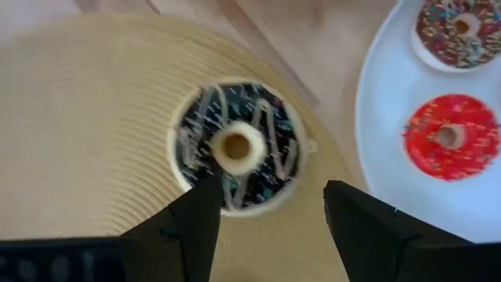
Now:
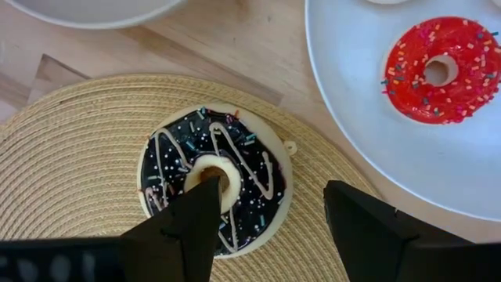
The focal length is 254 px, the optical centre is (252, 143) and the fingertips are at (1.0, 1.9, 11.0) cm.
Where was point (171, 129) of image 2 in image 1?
[226, 90]
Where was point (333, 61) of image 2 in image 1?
[374, 94]
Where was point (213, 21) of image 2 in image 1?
[289, 17]
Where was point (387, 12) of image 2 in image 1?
[431, 74]
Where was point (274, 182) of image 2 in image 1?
[292, 167]
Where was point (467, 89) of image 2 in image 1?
[465, 159]
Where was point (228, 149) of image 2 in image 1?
[265, 125]
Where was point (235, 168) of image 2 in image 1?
[262, 143]
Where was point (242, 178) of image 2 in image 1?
[267, 154]
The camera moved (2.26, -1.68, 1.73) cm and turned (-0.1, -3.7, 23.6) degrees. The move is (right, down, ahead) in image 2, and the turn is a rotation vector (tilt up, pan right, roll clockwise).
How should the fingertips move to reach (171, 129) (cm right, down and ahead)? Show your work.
Same point in image 1: (226, 90)
Lens distortion: small
Corrected for the turn = (226, 90) rotated by (0.1, 3.7, -23.6) degrees = (223, 101)
Disparity in x = 223 − 171 = 52 px
Pixels from centre = 223 − 252 = -29 px
Depth = (focal length × move right − pixels from centre × move ahead) ÷ disparity = (254 × 2.26 − (-29) × 1.73) ÷ 52 = (574.04 − (-50.17)) ÷ 52 = 624.21 ÷ 52 = 12.0 cm
Right of the camera = (x − centre x) × depth ÷ focal length = (171 − 252) × 12.0 ÷ 254 = -3.8 cm
Down from the camera = (y − centre y) × depth ÷ focal length = (129 − 143) × 12.0 ÷ 254 = -0.7 cm
From the fingertips = (right, down, depth) − fingertips = (-3.8, -0.7, 12.0) − (1.0, 1.9, 11.0) = (-4.8, -2.6, 1.0) cm
If I closed now, would that point be between the fingertips? no
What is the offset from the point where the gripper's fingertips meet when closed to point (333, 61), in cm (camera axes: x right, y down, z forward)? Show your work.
Same point in image 1: (374, 94)
Lens distortion: small
Corrected for the turn = (374, 94) rotated by (0.1, 3.7, -23.6) degrees = (363, 43)
Disparity in x = 363 − 333 = 30 px
Pixels from centre = 363 − 252 = 111 px
Depth = (focal length × move right − pixels from centre × move ahead) ÷ disparity = (254 × 2.26 − 111 × 1.73) ÷ 30 = (574.04 − 192.03) ÷ 30 = 382.01 ÷ 30 = 12.7 cm
Right of the camera = (x − centre x) × depth ÷ focal length = (333 − 252) × 12.7 ÷ 254 = 4.0 cm
Down from the camera = (y − centre y) × depth ÷ focal length = (61 − 143) × 12.7 ÷ 254 = -4.1 cm
From the fingertips = (right, down, depth) − fingertips = (4.0, -4.1, 12.7) − (1.0, 1.9, 11.0) = (3.0, -6.0, 1.7) cm
If I closed now, would that point be between the fingertips? no
